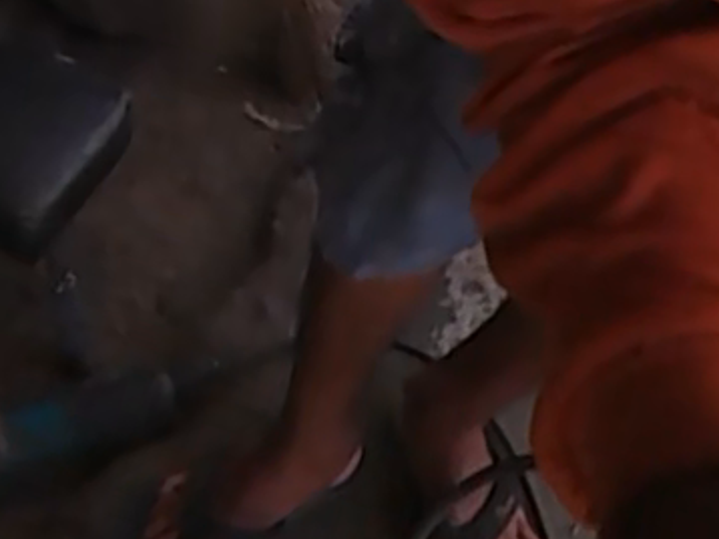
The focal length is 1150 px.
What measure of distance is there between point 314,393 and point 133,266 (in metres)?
0.377

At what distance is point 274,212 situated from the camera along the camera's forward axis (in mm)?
1286

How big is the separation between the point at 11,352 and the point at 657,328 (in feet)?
3.137

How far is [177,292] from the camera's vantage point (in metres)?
1.241

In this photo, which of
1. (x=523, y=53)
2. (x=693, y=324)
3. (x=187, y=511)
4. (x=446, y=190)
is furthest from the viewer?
(x=187, y=511)

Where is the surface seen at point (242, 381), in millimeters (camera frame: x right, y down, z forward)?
(-115, 108, 1109)

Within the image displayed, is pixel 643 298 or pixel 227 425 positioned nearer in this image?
pixel 643 298

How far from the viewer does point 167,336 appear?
1204mm

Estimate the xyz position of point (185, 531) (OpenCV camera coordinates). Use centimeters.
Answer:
(-15.0, 22.5, 98.5)

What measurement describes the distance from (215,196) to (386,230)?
63.6 centimetres

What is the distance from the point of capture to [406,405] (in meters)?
1.076

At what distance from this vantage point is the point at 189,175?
4.420ft

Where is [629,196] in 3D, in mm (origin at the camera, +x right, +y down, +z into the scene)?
(76, -21, 336)

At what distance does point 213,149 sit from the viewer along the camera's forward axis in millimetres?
1391

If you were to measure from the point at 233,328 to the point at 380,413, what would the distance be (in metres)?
0.197

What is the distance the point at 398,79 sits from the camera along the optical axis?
2.209 ft

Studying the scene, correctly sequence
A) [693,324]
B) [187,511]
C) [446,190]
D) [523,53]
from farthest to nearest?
[187,511]
[446,190]
[523,53]
[693,324]

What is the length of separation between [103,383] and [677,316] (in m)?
0.929

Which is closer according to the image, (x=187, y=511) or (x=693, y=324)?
(x=693, y=324)

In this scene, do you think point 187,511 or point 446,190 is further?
point 187,511

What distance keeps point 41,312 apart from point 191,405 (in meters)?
0.199

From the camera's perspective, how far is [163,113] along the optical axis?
4.558 ft

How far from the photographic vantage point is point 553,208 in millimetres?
356
